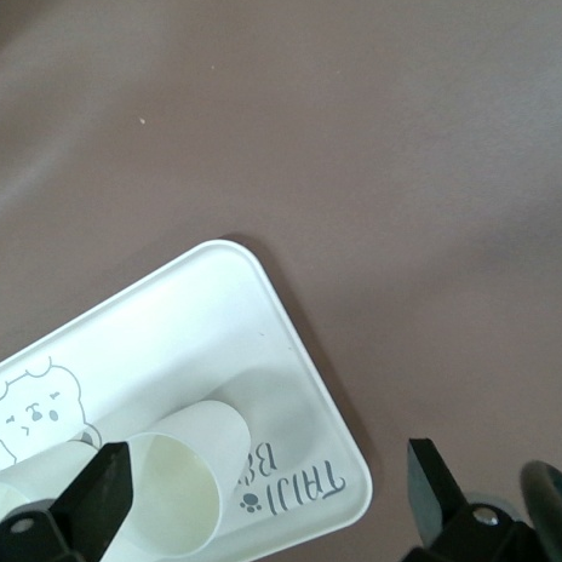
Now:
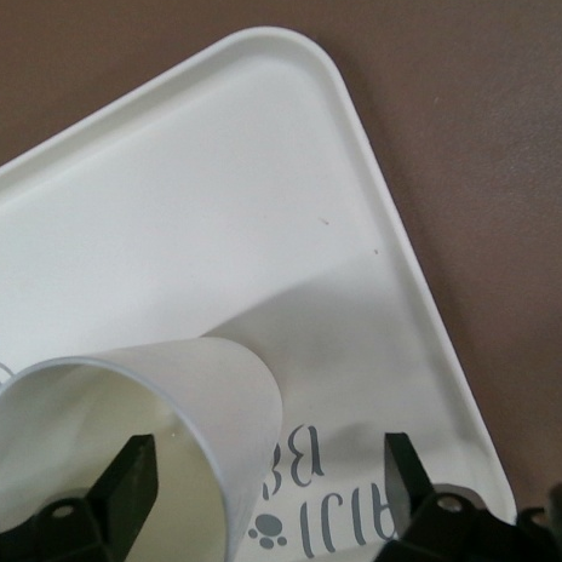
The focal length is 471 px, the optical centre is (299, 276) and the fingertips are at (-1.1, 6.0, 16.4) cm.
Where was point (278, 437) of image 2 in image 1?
[249, 450]
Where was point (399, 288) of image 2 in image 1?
[303, 368]
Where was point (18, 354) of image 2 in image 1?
[97, 417]
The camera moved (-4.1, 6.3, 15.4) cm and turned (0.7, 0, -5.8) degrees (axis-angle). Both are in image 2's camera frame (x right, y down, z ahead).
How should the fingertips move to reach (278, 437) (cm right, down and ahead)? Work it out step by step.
Same point in image 1: (249, 450)
Lens distortion: small
With the camera's turn undone = (249, 450) rotated by (-0.7, 0, 5.8) degrees = (231, 451)
Shift in x = 231 - 278 = -47 px
Pixels from centre = 231 - 299 = -68 px
Depth = (focal length * move right - pixels from centre * move ahead) / shift = (471 * (-4.1) - (-68) * 15.4) / (-47) = (-1931.1 - (-1047.2)) / (-47) = -883.9 / (-47) = 18.8 cm
Right of the camera = (x - centre x) * depth / focal length = (278 - 299) * 18.8 / 471 = -0.8 cm
Down from the camera = (y - centre y) * depth / focal length = (437 - 276) * 18.8 / 471 = 6.4 cm
From the fingertips = (right, down, depth) - fingertips = (-0.8, 6.4, 18.8) - (-1.1, 6.0, 16.4) = (0.3, 0.4, 2.4) cm
Between the fingers? no
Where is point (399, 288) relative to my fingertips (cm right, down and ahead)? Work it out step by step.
Same point in image 1: (303, 368)
Lens distortion: small
With the camera's turn undone = (303, 368) rotated by (-0.7, 0, 5.8) degrees = (293, 374)
Shift in x = 293 - 399 = -106 px
Pixels from centre = 293 - 299 = -6 px
Depth = (focal length * move right - pixels from centre * move ahead) / shift = (471 * (-4.1) - (-6) * 15.4) / (-106) = (-1931.1 - (-92.4)) / (-106) = -1838.7 / (-106) = 17.3 cm
Right of the camera = (x - centre x) * depth / focal length = (399 - 299) * 17.3 / 471 = 3.7 cm
Down from the camera = (y - centre y) * depth / focal length = (288 - 276) * 17.3 / 471 = 0.4 cm
From the fingertips = (right, down, depth) - fingertips = (3.7, 0.4, 17.3) - (-1.1, 6.0, 16.4) = (4.8, -5.6, 0.9) cm
Between the fingers? no
